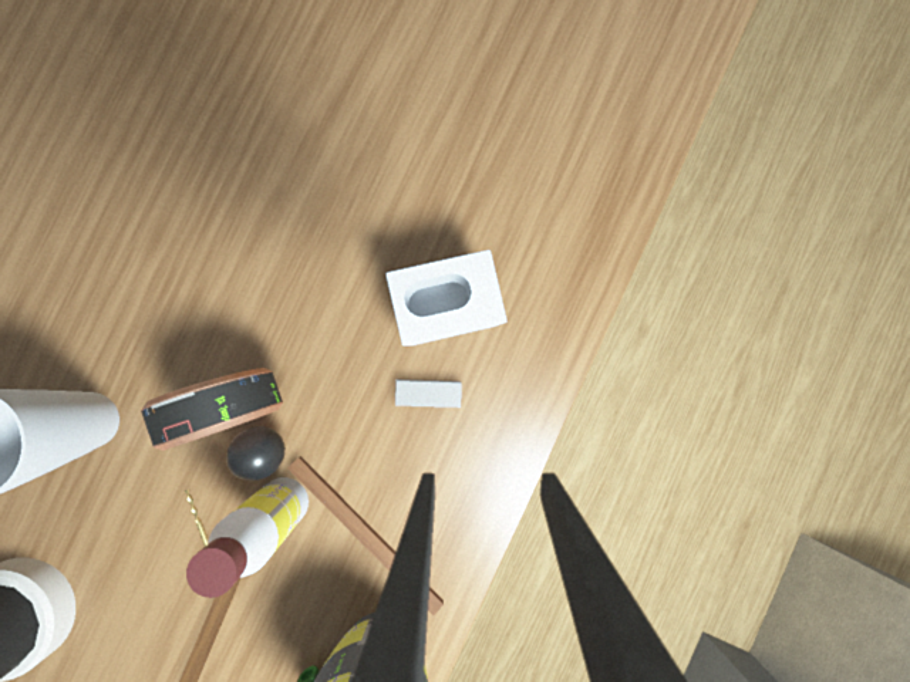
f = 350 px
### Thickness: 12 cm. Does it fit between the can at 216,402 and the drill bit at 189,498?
No

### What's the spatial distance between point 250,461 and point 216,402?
6 cm

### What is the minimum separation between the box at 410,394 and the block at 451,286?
3 cm

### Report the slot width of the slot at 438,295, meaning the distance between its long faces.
3 cm

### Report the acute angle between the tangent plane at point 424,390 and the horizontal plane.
1°

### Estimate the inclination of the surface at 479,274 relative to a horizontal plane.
0°

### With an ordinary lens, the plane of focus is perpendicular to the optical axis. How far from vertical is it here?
88°

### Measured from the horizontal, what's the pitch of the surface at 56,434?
82°

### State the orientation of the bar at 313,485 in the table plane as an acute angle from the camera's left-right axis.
46°

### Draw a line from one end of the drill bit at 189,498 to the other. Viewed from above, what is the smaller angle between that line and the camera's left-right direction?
69°

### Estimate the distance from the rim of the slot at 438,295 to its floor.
4 cm

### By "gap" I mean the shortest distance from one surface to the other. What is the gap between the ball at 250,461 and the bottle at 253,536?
1 cm

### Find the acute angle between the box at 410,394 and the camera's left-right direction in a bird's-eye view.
2°

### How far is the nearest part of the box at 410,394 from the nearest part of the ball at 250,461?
10 cm

